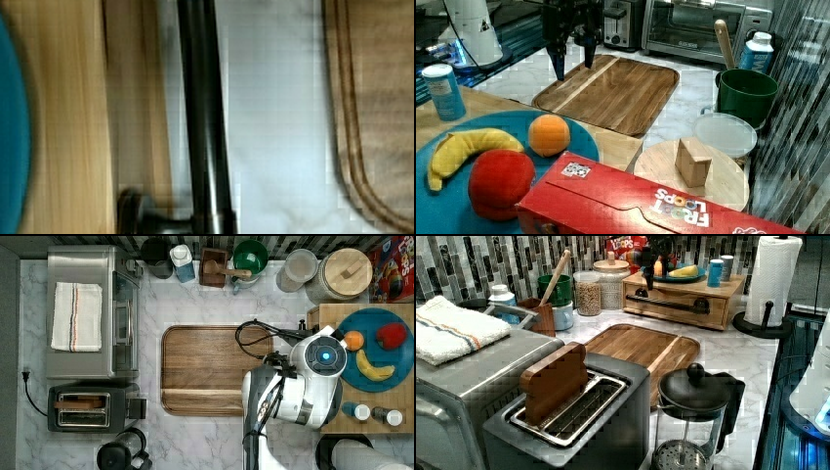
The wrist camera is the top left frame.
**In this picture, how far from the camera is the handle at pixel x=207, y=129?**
about 0.252m

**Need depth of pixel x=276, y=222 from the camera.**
about 0.333m

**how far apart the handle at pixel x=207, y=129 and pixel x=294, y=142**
about 0.103m

